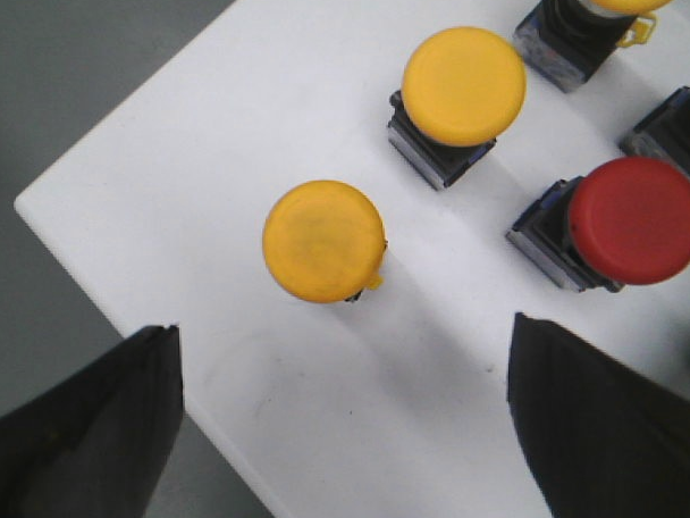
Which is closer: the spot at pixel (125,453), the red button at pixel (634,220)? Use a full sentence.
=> Looking at the spot at pixel (125,453) and the red button at pixel (634,220), the camera sits closer to the spot at pixel (125,453).
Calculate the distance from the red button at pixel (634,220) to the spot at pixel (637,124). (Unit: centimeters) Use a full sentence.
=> Measured point to point, the red button at pixel (634,220) and the spot at pixel (637,124) are 9.8 cm apart.
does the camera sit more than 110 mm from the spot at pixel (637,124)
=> Yep
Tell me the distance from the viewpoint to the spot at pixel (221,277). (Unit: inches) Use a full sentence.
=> In this image, the depth of the spot at pixel (221,277) is roughly 9.7 in.
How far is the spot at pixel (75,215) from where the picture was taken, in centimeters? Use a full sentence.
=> The spot at pixel (75,215) appears at a camera distance of 25.1 cm.
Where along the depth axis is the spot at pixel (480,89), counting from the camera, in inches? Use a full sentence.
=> Seen from the camera, the spot at pixel (480,89) lies at a depth of 6.7 in.
